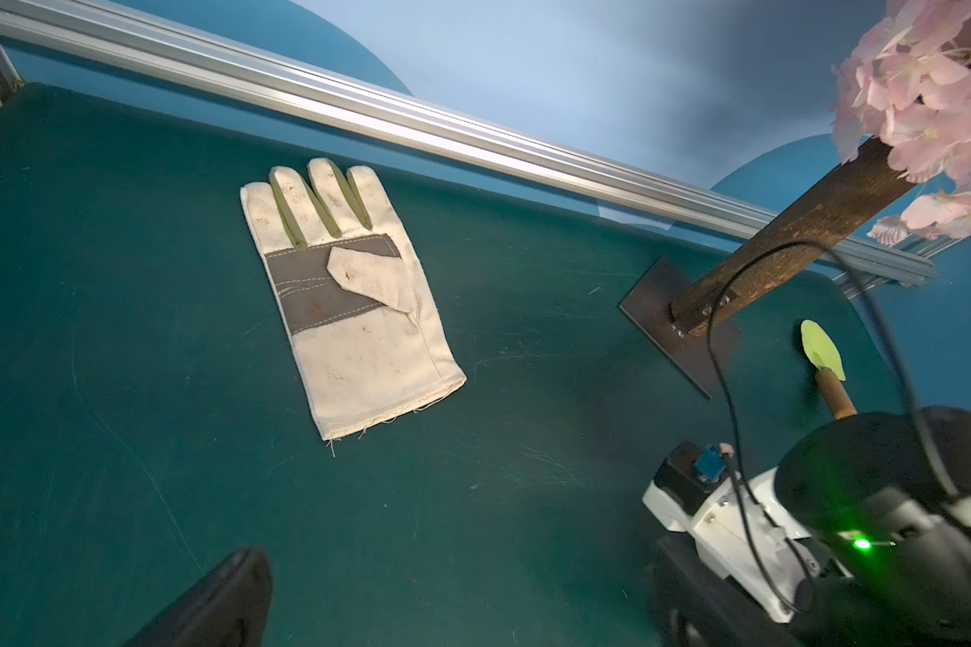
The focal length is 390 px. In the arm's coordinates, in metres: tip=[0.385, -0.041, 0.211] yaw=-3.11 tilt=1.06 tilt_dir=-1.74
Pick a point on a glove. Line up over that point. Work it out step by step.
Glove: pixel (376, 362)
Going straight down, the gripper lands at: (359, 571)
Error right in the image ~ -0.006 m (measured in the arm's xy plane; from this camera angle, the point appears right of the landing spot)
Error up in the image ~ 0.135 m
Image right, in the arm's axes = (cos(yaw), sin(yaw)) = (cos(-3.11), sin(-3.11)) = (-1.000, -0.032)
Image up, in the arm's axes = (-sin(yaw), cos(yaw)) = (0.032, -1.000)
Move = error right * image right + error up * image up = -0.006 * (-1.000, -0.032) + 0.135 * (0.032, -1.000) = (0.010, -0.135) m
Target = tip + move = (0.385, -0.041) + (0.010, -0.135) = (0.395, -0.176) m
Distance to move = sqrt(0.010**2 + (-0.135)**2) = 0.135 m
Lined up already (within 0.02 m)? 0.135 >= 0.02, so no
